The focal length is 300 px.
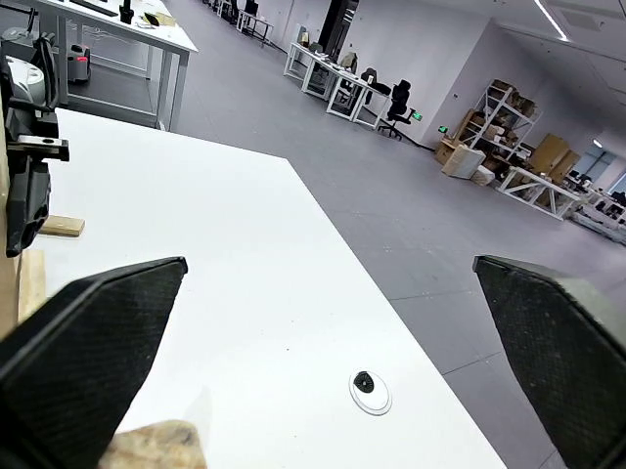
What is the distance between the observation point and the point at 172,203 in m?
0.510

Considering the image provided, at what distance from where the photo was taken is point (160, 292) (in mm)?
83

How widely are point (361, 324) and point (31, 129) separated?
1.352ft

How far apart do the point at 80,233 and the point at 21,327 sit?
425 millimetres

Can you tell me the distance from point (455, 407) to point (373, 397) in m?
0.125

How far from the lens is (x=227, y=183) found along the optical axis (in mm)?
637

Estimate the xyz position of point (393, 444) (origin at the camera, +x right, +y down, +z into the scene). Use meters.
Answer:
(0.074, 0.215, 0.326)

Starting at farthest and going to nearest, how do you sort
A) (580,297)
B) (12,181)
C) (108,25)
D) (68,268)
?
(108,25) > (68,268) > (12,181) > (580,297)

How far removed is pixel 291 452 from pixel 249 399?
64 mm

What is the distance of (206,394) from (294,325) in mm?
138

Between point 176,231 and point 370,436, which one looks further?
point 176,231

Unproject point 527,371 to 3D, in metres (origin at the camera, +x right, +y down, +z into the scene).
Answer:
(0.049, 0.030, 0.072)

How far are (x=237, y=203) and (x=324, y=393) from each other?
0.396 metres

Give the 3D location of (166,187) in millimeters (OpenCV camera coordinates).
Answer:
(-290, -111, 540)

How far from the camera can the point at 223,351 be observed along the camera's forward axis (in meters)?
0.333

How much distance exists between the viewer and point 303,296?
17.87 inches

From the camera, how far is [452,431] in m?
0.366

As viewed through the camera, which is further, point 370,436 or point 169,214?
point 169,214

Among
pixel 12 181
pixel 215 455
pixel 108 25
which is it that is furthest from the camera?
pixel 108 25

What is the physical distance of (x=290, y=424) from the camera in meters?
0.300

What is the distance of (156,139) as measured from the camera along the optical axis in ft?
2.187

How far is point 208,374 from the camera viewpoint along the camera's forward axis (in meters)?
0.308
